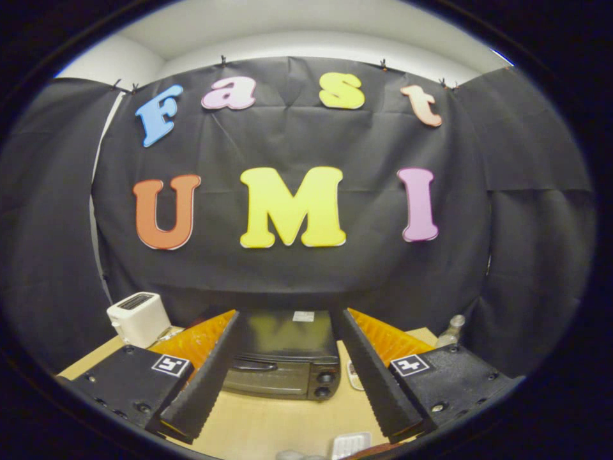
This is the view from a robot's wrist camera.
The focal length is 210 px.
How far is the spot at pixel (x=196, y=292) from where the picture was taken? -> 64 cm.
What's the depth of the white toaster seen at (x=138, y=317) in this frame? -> 40 cm.
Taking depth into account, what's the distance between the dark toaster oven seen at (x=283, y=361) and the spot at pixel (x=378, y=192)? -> 64 cm.
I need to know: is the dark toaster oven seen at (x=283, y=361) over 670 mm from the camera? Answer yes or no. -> No.
